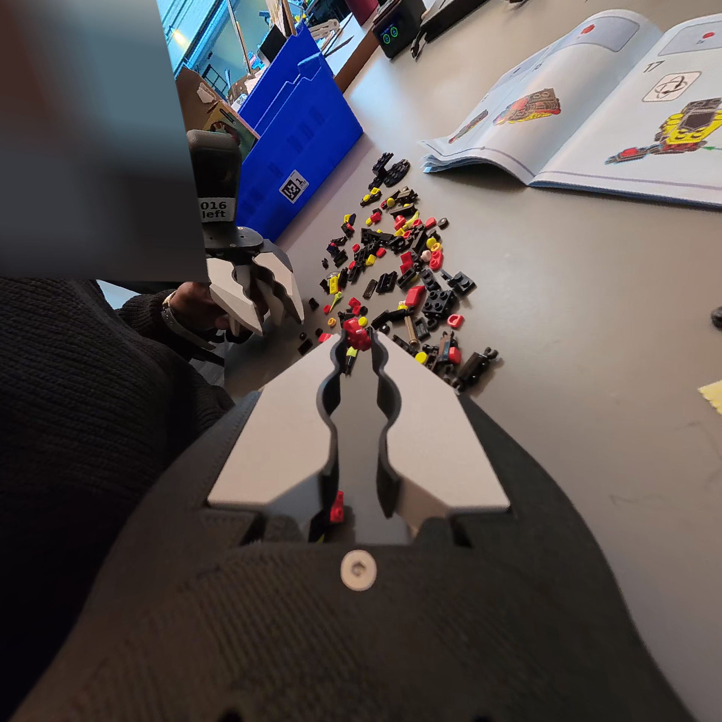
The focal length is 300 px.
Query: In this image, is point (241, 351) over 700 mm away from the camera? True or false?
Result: false
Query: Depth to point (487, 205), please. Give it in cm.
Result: Somewhere near 21.1 cm.
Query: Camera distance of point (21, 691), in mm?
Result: The camera is 153 mm from point (21, 691).
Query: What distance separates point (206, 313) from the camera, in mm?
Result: I'd say 340 mm.
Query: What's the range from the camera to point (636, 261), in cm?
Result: Somewhere near 13.3 cm.
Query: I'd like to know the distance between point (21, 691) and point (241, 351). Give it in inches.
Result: 12.1 in
